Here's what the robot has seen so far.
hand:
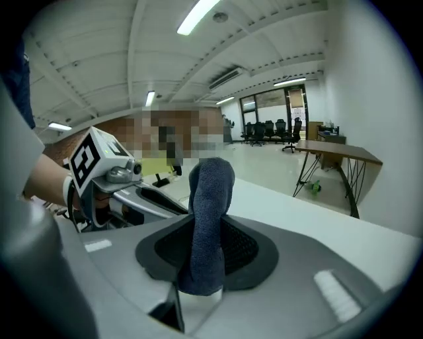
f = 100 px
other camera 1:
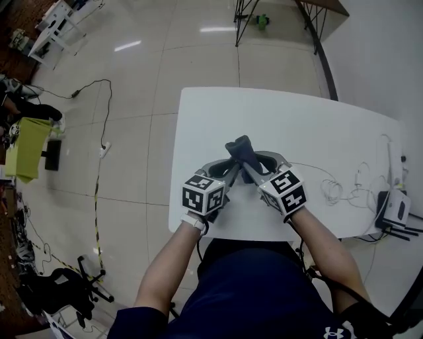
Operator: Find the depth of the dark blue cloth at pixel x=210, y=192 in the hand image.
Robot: 0.09 m.
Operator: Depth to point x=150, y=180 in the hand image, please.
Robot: 2.61 m.
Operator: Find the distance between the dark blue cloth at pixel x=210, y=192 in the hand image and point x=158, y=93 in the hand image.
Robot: 4.44 m.
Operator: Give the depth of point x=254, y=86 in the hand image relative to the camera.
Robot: 3.77 m.
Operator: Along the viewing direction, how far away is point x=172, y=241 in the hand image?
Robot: 0.07 m.
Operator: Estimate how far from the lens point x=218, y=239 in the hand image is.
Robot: 0.08 m.
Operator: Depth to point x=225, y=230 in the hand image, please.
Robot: 0.08 m.
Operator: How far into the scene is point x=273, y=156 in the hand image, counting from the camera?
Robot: 2.68 m.
